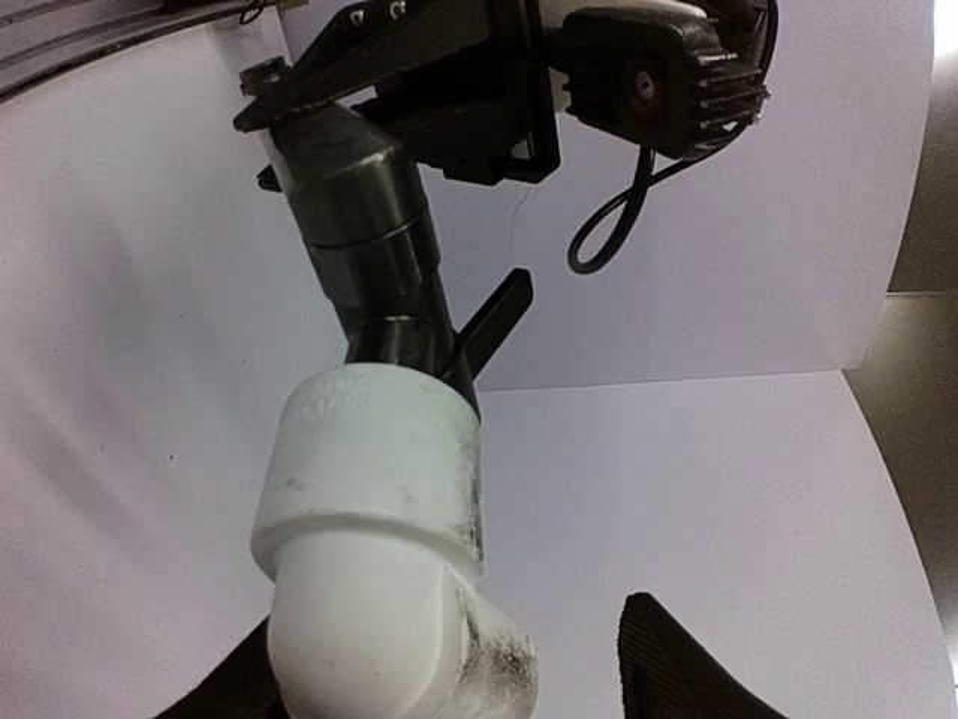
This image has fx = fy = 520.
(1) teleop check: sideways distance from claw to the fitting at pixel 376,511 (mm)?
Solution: left by 14 mm
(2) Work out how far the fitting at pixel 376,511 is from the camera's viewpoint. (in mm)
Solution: 63 mm
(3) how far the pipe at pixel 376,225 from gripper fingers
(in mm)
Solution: 79 mm
